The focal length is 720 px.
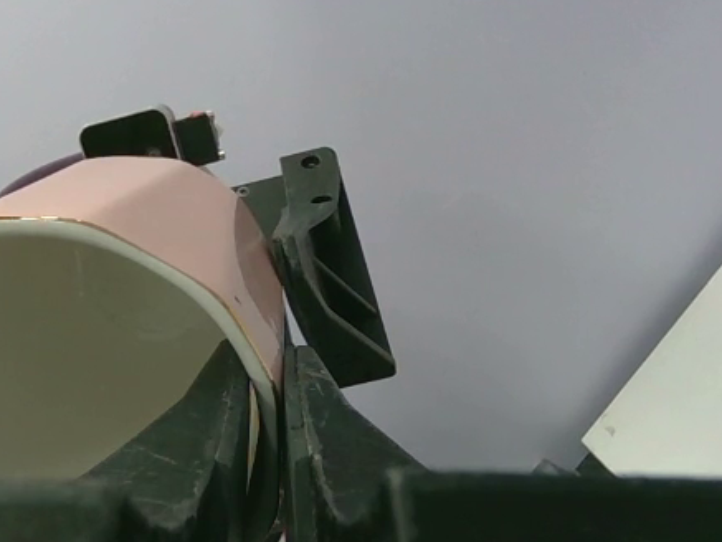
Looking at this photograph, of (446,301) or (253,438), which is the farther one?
(446,301)

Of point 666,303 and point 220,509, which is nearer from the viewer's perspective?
point 220,509

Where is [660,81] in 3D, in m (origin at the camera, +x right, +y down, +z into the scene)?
(0.281, -0.180, 0.712)

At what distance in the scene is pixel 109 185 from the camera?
0.464 feet

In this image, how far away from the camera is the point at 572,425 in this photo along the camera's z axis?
773 millimetres

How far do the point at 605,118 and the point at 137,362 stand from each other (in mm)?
629

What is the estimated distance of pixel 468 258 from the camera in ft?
2.380

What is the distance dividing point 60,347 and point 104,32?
55.6cm

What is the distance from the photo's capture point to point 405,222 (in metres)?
0.710

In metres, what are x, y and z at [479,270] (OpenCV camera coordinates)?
(0.116, -0.001, 0.729)

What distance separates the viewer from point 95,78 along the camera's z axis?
2.124 ft

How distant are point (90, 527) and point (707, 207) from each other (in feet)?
2.603

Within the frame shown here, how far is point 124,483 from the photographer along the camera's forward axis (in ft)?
0.246

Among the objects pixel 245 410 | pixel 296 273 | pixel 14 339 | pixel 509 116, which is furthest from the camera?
pixel 509 116

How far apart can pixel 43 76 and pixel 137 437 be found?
2.118ft

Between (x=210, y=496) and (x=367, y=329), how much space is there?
16.9 centimetres

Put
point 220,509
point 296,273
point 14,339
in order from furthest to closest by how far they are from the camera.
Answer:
1. point 296,273
2. point 14,339
3. point 220,509

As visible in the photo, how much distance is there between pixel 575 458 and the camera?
781mm

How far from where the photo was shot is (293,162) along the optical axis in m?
0.284

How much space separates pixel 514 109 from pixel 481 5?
10.1 cm

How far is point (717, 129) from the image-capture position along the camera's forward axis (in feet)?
2.388

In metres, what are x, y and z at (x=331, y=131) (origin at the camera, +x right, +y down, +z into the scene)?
(-0.030, -0.133, 0.685)

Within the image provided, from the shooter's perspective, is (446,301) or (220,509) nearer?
(220,509)
